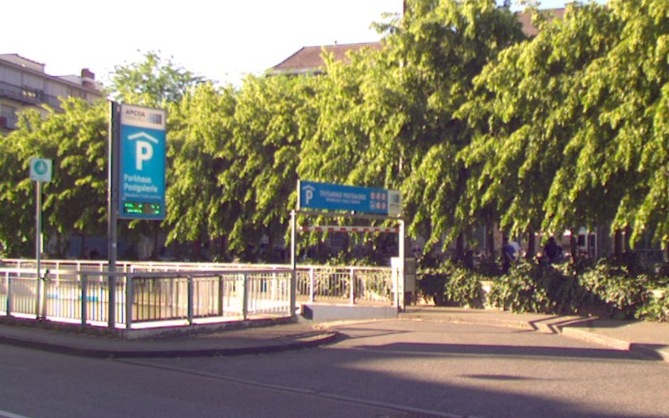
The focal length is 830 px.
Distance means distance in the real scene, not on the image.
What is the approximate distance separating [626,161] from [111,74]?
4311 cm

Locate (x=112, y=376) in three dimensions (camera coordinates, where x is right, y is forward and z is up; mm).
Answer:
(-2855, 10631, -2103)

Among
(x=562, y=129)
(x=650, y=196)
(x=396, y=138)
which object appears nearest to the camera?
(x=650, y=196)

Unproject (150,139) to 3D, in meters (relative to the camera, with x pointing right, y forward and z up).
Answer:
(-3.35, 15.16, 1.22)

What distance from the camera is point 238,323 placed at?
1759 cm

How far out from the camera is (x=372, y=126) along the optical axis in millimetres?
21611

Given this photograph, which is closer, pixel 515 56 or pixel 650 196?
pixel 650 196

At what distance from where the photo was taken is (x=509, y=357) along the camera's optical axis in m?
12.0

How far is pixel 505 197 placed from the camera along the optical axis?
57.8 ft

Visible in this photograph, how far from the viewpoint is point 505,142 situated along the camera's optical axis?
1816cm

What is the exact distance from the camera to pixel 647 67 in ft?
51.5

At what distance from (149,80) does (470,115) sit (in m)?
37.8

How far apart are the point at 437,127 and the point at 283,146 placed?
8.19 meters

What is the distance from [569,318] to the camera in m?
17.4

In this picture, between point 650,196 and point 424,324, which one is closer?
point 650,196

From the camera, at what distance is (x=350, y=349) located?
13.1 metres

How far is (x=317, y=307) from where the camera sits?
21.4 metres

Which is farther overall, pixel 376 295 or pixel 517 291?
pixel 376 295

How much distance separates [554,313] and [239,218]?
1360 cm

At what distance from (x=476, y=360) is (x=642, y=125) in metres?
6.57

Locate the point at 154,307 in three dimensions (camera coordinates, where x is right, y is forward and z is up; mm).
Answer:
(-3053, 14060, -1640)

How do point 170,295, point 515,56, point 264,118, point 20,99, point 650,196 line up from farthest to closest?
1. point 20,99
2. point 264,118
3. point 515,56
4. point 650,196
5. point 170,295

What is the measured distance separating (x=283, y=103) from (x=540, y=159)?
12.5 metres
